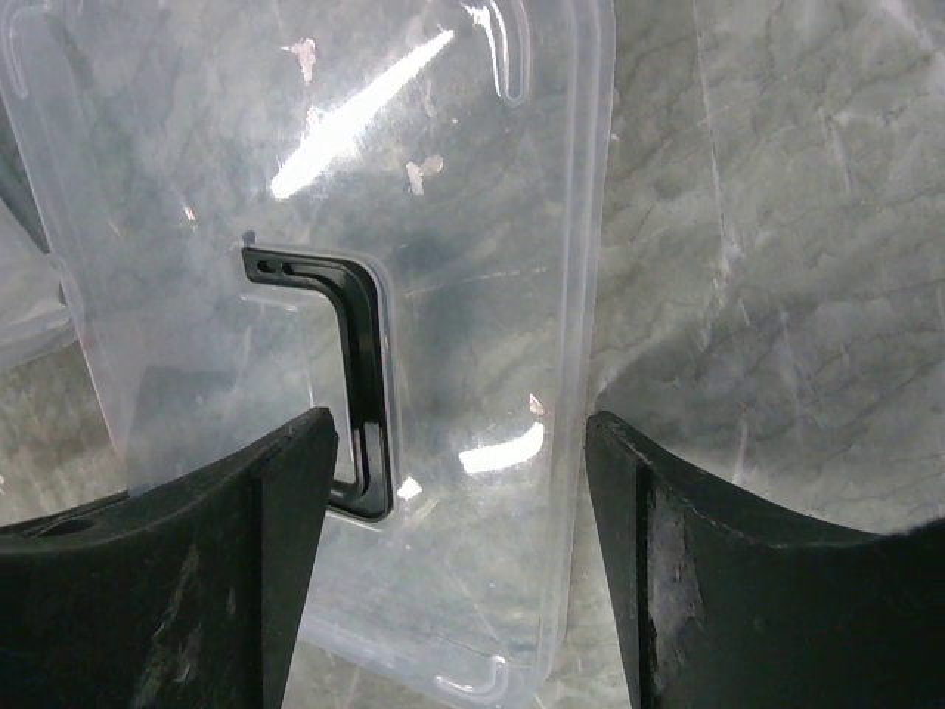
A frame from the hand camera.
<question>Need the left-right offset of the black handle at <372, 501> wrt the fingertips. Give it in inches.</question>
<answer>1.1 left</answer>
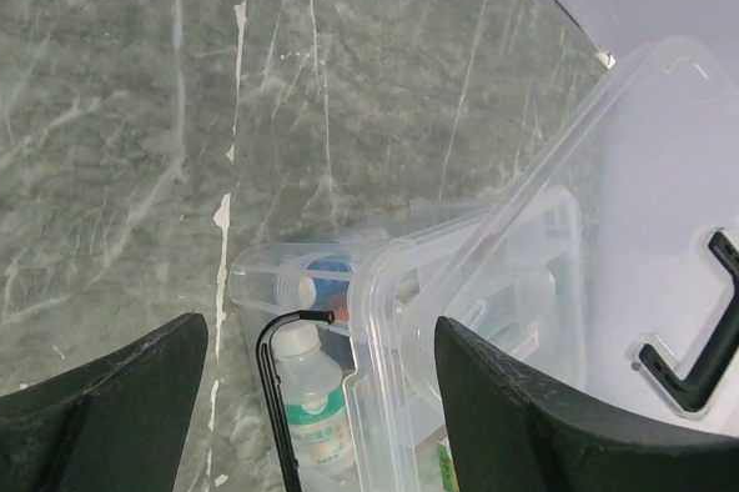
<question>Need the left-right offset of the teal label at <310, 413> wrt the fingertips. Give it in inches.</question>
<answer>0.7 left</answer>
